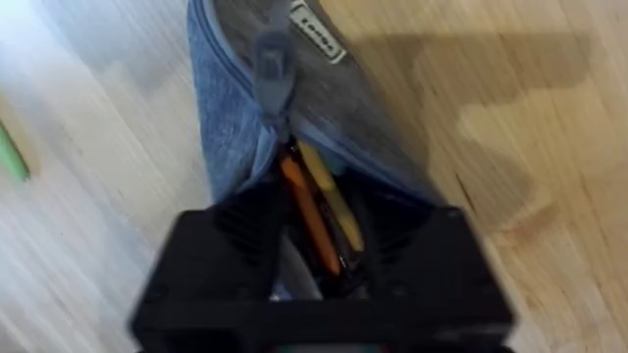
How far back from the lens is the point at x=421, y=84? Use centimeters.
22.5 cm
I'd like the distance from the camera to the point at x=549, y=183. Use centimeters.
23.0 cm
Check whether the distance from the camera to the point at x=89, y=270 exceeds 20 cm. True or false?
true
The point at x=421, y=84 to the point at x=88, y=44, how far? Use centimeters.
22.8 cm
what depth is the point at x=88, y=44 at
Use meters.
0.250 m
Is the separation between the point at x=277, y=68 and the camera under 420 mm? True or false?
true
